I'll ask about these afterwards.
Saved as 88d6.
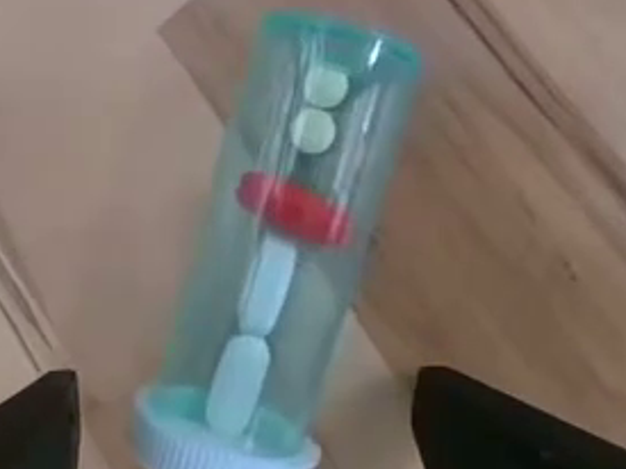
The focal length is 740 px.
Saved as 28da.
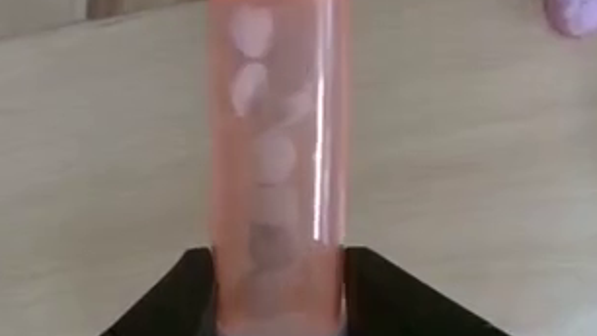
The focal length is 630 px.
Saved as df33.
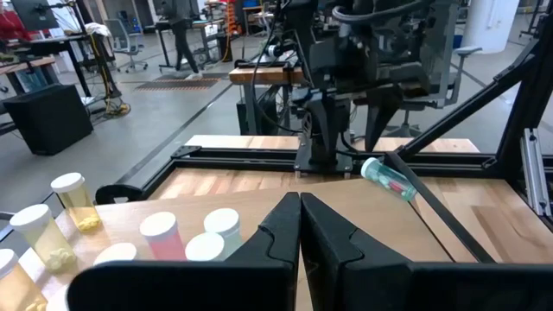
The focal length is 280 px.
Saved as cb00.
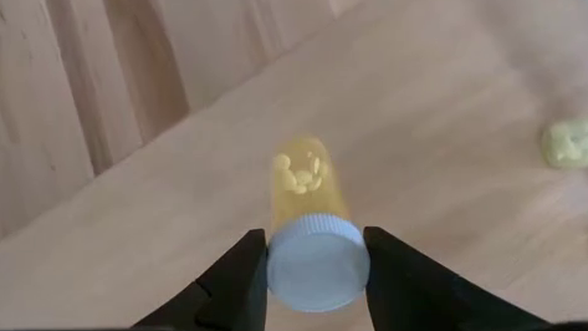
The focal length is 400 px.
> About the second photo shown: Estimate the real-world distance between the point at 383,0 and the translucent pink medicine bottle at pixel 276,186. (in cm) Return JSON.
{"value_cm": 12.0}
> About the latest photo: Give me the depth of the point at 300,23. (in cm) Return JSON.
{"value_cm": 33.6}
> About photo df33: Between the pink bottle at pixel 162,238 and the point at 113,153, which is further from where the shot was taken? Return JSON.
{"value": "point at 113,153"}
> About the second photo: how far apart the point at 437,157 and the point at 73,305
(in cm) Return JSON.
{"value_cm": 11.9}
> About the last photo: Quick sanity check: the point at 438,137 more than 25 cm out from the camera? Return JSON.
{"value": false}
